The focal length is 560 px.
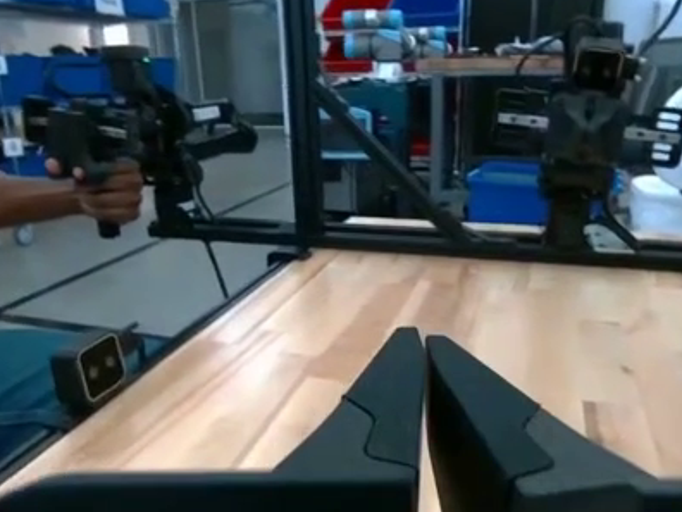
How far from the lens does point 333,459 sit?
0.06 metres

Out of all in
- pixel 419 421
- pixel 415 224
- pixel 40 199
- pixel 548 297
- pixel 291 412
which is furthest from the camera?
pixel 415 224

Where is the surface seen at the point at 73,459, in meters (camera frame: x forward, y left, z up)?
(0.389, 0.183, -0.140)

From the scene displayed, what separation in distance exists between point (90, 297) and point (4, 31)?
1.97 m

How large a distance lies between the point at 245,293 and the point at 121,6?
3.87 meters

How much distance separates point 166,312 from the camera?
2592 millimetres

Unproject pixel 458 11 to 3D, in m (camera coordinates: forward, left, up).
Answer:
(3.664, -0.787, 1.622)

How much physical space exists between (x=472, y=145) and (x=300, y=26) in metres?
2.38

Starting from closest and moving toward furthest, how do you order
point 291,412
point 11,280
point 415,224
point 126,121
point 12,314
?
point 291,412 < point 126,121 < point 415,224 < point 12,314 < point 11,280

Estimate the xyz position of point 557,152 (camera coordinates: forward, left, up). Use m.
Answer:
(0.540, -0.214, 0.102)

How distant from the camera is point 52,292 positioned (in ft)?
9.59

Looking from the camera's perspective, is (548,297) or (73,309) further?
(73,309)

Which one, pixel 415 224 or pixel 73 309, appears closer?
pixel 415 224

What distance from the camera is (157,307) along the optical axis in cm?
264.8

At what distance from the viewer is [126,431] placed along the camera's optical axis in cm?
41.6

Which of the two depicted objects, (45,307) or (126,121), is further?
(45,307)

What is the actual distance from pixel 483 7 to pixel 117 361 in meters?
3.73

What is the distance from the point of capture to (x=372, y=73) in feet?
8.59

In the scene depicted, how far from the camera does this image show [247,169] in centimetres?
488.8

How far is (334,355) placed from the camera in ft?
1.69

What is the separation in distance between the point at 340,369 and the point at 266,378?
0.210 ft

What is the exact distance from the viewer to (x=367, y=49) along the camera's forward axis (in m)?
2.54

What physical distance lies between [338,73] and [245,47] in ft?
7.24
